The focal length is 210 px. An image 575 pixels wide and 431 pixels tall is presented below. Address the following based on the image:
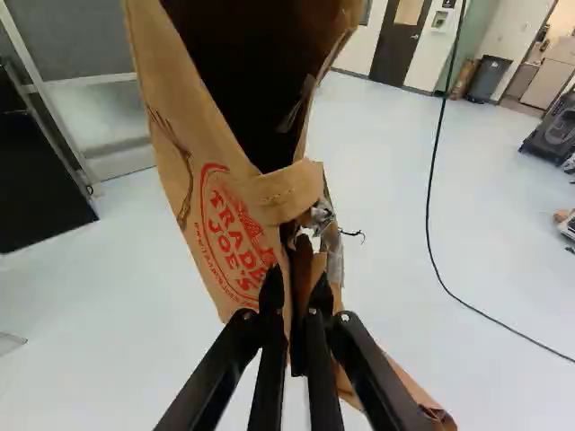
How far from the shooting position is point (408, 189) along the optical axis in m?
1.973

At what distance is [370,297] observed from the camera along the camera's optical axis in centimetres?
114.5

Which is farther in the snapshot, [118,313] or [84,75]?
[84,75]

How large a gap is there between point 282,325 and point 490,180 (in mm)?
2951

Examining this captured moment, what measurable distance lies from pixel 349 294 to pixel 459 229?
1.090 metres

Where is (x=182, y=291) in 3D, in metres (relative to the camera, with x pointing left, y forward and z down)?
(0.585, 1.111, 0.344)

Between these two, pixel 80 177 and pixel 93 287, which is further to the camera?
pixel 80 177

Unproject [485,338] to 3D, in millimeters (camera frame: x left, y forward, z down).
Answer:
(-914, 1011, 546)

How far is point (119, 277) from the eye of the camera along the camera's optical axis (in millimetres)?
1141

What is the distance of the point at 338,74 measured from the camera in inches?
278.07

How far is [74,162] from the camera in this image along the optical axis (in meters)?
1.491

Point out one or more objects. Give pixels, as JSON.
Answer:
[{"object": "handle", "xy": [286, 192]}]

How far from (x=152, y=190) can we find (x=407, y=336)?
1.996m

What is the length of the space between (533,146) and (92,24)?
4.650 m

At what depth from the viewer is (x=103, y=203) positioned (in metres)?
1.573

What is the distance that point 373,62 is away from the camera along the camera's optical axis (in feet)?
20.286

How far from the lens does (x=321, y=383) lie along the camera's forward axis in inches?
3.56

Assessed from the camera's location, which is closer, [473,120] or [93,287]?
[93,287]
